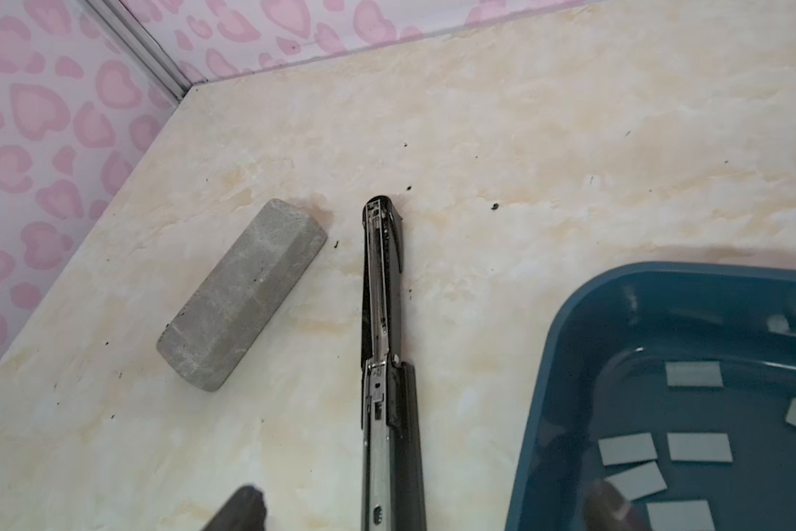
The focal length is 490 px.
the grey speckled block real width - 68mm
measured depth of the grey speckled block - 392mm
